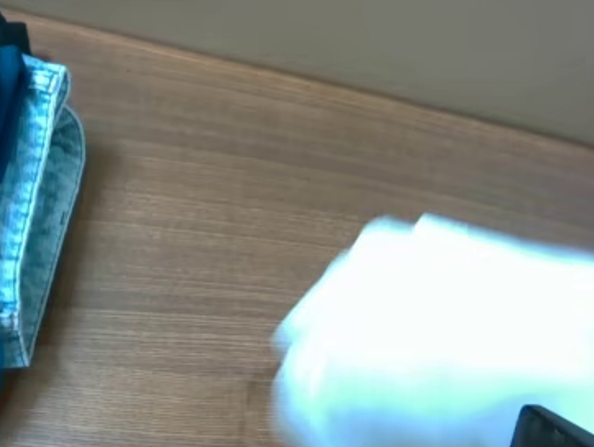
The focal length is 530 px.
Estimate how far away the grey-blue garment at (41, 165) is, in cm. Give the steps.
Physical size ≈ 16.7 cm
Endpoints: (3, 341), (63, 68)
Size in the image = √((63 - 3)² + (341 - 68)²) = 280 px
Distance from the camera = focal length × physical size / size in the image = 530 × 16.7 / 280 = 31.6 cm
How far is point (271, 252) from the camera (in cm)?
42.4
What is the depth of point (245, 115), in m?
0.466
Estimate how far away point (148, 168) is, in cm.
42.4
